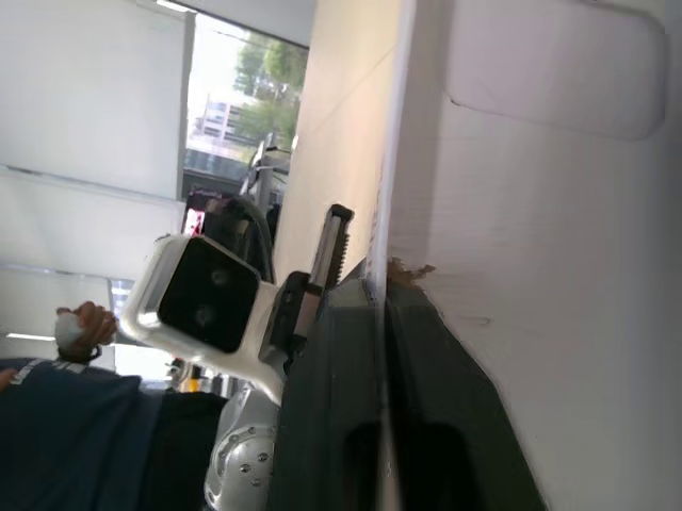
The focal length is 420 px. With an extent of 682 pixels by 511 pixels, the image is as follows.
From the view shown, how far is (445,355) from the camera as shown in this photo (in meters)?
0.066

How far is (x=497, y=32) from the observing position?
0.129 meters

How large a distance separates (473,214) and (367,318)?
0.206ft

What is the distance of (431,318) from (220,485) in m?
0.253

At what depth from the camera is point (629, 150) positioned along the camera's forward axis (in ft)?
0.447

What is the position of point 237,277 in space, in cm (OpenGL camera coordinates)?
(-4.2, -1.0, -18.2)

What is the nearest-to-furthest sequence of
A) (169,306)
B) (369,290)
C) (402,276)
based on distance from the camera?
(369,290), (402,276), (169,306)

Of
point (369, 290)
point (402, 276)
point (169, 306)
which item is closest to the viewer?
point (369, 290)

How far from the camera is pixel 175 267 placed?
16.4cm

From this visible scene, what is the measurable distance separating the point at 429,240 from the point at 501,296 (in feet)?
0.083

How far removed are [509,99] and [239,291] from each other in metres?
0.126

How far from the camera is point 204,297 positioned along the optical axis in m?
0.169

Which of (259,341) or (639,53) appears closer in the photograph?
(639,53)

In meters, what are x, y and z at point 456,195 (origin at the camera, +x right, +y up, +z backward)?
(0.035, 0.017, -0.120)

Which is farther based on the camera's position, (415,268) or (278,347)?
(278,347)

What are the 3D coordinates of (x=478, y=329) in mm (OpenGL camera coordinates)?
(39, -20, -113)

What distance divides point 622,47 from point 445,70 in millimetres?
61

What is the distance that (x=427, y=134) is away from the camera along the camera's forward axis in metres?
0.124

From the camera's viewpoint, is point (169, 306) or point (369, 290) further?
point (169, 306)

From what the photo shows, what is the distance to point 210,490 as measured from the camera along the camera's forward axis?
274mm

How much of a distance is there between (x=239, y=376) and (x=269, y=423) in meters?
0.097

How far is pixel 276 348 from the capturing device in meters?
0.176

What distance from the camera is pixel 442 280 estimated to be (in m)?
0.114
